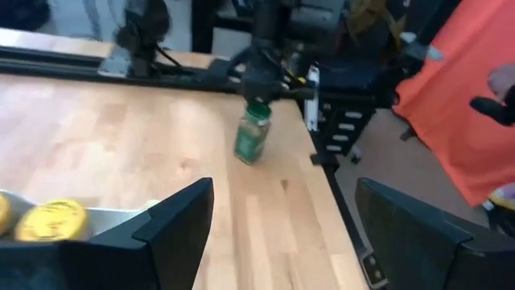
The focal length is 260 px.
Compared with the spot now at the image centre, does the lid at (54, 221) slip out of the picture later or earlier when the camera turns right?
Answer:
Earlier.
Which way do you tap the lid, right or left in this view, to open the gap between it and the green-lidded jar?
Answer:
Left.
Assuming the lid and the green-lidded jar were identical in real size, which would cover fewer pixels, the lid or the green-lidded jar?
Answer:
The green-lidded jar.
